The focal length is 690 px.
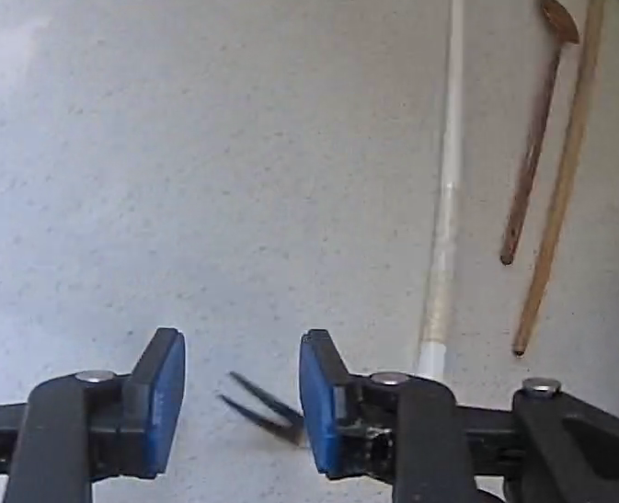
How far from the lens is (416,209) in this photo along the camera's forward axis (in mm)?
248

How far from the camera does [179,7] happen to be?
209 millimetres

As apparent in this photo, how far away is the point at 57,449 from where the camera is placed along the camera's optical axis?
0.257ft

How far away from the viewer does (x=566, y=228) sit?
11.70 inches

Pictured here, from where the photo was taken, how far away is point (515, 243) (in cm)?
27.3

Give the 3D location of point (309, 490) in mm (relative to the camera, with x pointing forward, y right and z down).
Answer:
(204, 1, 74)

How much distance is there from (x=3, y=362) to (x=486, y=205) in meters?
0.19

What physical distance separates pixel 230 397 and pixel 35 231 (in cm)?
7.2

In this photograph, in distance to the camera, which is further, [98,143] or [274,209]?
[274,209]

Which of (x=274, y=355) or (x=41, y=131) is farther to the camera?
(x=274, y=355)

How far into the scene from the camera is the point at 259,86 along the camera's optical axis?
0.22 meters

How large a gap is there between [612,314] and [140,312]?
227 mm

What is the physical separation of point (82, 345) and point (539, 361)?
183 mm

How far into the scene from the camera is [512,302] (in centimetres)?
26.8

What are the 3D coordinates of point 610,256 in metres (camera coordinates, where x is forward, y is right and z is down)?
(0.314, 0.147, 0.005)

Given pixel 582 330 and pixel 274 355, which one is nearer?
pixel 274 355

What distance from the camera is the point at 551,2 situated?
32.6 centimetres

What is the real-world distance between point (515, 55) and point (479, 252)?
103 mm

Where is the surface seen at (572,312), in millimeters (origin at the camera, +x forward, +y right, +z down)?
(289, 116, 28)

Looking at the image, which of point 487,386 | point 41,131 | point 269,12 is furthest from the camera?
point 487,386

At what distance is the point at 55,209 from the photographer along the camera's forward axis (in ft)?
0.58

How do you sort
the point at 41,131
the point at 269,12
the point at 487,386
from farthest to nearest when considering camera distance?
the point at 487,386
the point at 269,12
the point at 41,131
